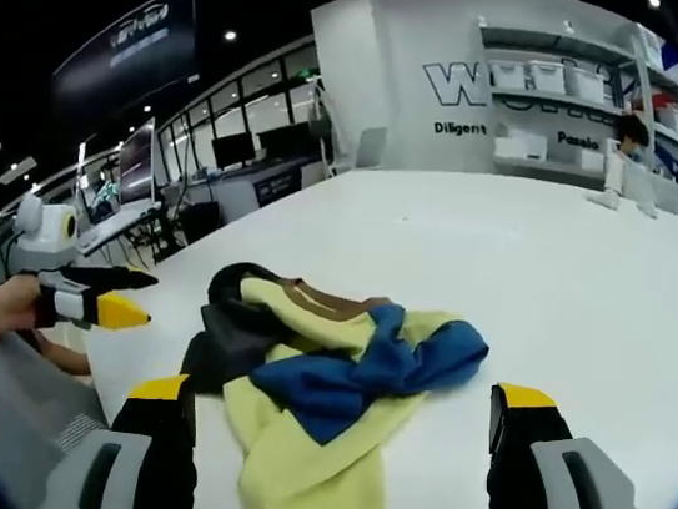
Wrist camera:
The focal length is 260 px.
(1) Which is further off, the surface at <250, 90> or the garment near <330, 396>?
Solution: surface at <250, 90>
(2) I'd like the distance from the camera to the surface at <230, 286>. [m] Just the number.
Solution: 0.293
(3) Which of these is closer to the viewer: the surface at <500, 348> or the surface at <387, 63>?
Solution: surface at <500, 348>
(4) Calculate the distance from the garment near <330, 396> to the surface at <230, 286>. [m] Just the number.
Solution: 0.185
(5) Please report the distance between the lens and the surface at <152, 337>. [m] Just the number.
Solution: 0.286
